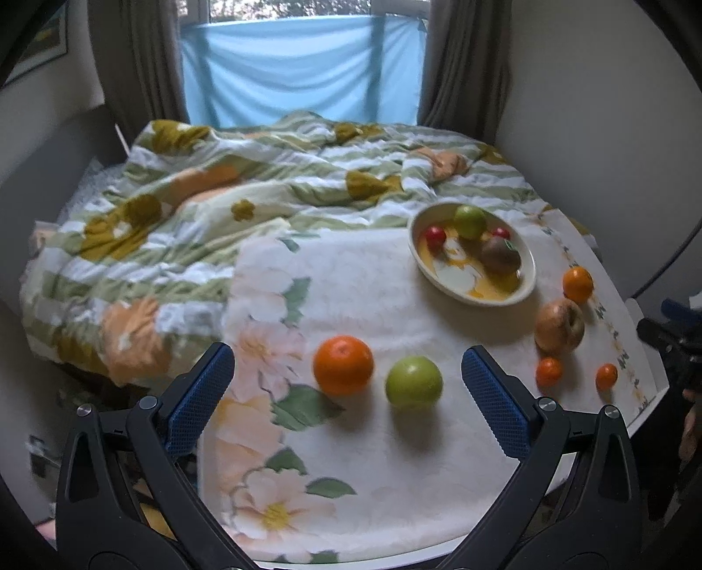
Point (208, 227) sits 620 millimeters from the camera.
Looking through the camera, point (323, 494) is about 189 millimeters away.
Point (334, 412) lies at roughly 240 millimeters from the camera.
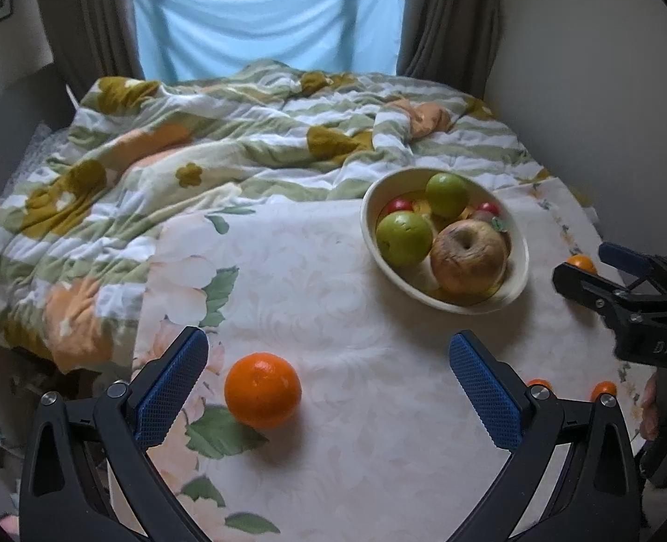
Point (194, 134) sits 678 millimeters from the camera.
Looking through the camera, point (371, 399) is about 220 millimeters away.
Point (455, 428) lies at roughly 204 millimeters from the camera.
